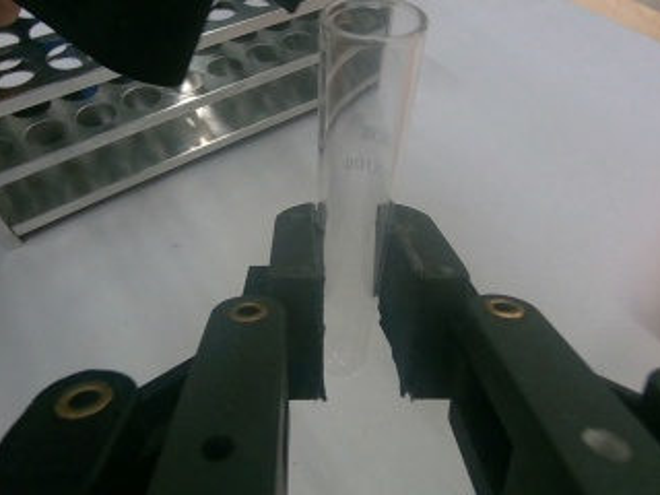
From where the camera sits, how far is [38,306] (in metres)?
0.197

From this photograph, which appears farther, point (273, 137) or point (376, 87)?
point (273, 137)

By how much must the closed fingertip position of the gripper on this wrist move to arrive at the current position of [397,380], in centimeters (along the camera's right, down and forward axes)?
(2.2, 4.8, 7.3)

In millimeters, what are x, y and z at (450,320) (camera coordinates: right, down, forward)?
(21, 13, 80)

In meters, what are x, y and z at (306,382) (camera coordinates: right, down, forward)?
(-0.004, 0.025, 0.082)

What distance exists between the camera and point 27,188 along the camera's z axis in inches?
8.15

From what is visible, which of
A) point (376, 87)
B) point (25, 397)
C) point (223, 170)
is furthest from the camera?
point (223, 170)

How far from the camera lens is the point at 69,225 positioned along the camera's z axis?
223 mm

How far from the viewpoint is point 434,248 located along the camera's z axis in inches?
3.37

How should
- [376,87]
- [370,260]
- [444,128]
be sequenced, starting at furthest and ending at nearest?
1. [444,128]
2. [370,260]
3. [376,87]

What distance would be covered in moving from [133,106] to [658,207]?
0.930ft

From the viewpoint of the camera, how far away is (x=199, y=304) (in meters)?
0.201

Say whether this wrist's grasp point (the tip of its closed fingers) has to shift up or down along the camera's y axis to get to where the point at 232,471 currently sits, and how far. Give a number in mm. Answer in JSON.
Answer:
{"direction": "down", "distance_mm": 16}

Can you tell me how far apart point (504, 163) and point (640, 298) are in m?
0.099

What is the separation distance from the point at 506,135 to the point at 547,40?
12.8cm

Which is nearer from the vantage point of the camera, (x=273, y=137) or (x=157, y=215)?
(x=157, y=215)

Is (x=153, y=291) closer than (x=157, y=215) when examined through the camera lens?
Yes

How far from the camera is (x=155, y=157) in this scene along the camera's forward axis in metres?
0.233

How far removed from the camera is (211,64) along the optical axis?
0.232m

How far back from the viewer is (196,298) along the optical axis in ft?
0.666

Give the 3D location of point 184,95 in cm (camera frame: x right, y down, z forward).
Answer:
(-7.2, -7.6, 22.1)

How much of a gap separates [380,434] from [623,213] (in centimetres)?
18.2

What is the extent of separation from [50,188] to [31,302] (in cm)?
5.5

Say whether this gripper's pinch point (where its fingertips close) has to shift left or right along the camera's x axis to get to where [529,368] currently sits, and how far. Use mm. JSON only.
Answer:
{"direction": "right", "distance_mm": 21}

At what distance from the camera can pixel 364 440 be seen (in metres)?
0.171

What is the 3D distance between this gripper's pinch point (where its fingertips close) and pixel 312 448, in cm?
9.0
